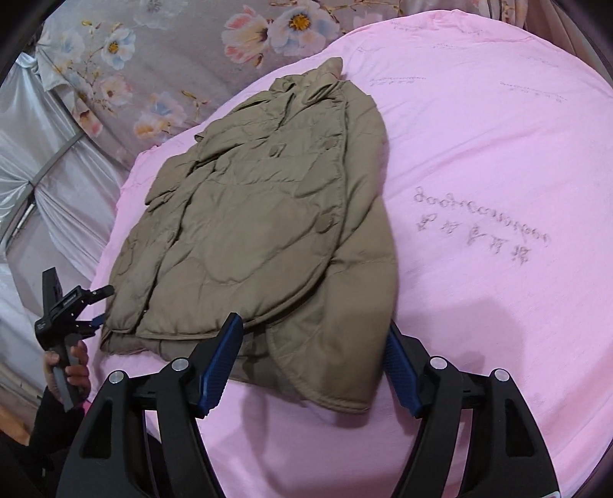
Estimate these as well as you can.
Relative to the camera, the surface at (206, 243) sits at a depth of 20 cm.
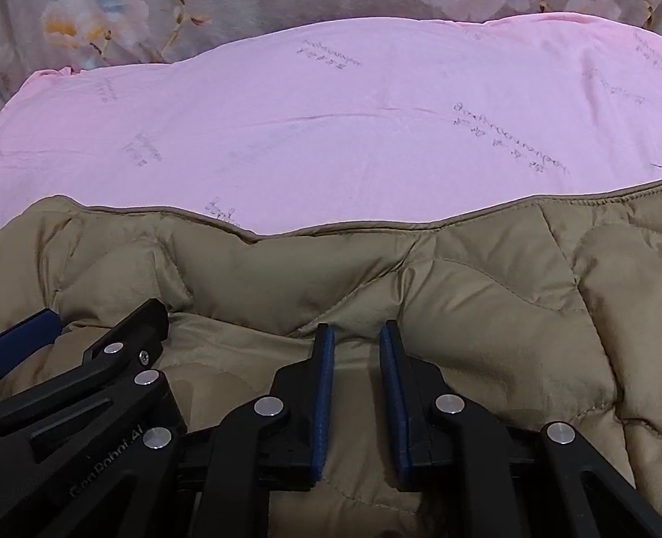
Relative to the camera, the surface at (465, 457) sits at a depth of 6 cm.
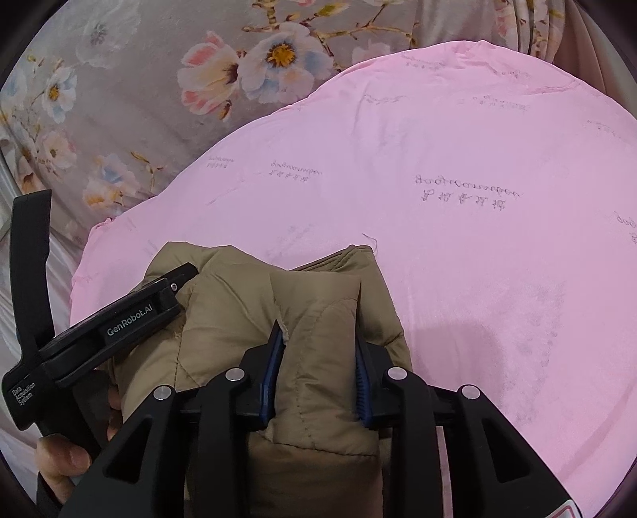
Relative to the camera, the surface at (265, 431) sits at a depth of 6 cm.
